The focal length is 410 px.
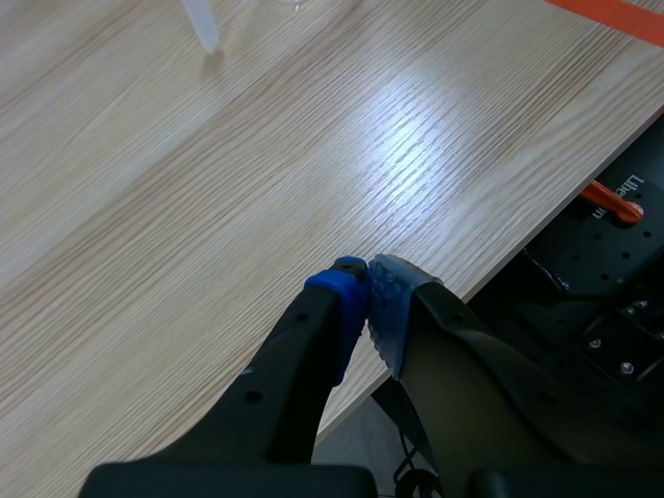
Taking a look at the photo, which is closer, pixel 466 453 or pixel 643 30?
pixel 466 453

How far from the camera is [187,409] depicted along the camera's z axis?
0.20 meters

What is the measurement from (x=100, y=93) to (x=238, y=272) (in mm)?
214

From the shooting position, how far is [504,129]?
0.699 feet

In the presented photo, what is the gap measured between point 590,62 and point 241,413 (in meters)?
0.25

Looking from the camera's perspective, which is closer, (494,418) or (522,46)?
(494,418)

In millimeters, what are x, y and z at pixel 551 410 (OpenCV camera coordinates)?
(32, 23, 60)

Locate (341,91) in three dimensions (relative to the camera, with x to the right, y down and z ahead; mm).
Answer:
(4, -103, 252)

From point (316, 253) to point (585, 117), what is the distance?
153mm

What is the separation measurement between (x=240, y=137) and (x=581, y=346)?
329 mm

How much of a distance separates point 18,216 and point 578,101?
0.36 metres

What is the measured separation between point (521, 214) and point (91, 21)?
15.88 inches

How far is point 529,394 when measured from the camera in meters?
0.06

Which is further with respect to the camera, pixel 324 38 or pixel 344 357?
pixel 324 38

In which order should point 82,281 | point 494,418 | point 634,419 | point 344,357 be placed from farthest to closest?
1. point 634,419
2. point 82,281
3. point 344,357
4. point 494,418

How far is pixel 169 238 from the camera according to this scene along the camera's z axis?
0.787 feet

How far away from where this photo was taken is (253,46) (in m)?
0.29

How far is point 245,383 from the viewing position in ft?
0.22

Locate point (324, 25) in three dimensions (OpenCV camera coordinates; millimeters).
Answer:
(-8, -161, 281)

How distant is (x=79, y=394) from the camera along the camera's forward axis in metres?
0.21

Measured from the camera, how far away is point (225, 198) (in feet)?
0.79

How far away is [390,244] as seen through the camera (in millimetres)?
203

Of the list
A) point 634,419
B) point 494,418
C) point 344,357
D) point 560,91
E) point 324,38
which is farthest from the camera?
point 634,419
